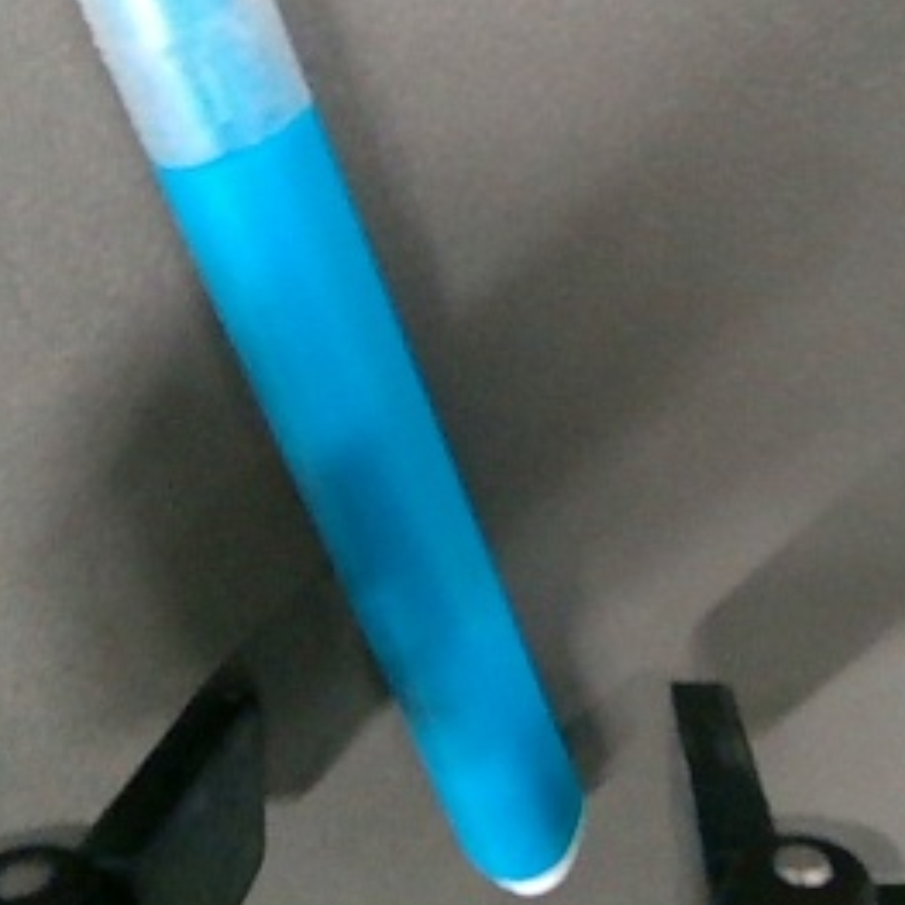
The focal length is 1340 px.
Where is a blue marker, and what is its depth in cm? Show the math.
Position in the image: (301, 290)
Endpoints: (225, 336), (379, 276)
Size in the image = √((379 - 225)² + (336 - 276)²) = 165 px
True size ≈ 1.5 cm
Depth = focal length · true size / size in the image = 1340 · 1.5 / 165 = 12.2 cm
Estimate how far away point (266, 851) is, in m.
0.162
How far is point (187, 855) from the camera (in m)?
0.131
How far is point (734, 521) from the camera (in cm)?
15.2
